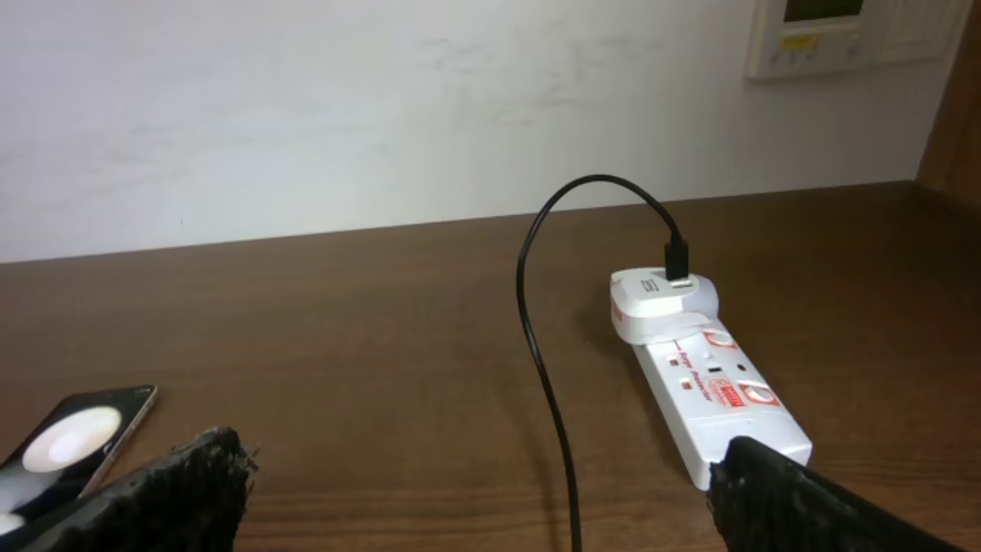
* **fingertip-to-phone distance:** 0.371 metres
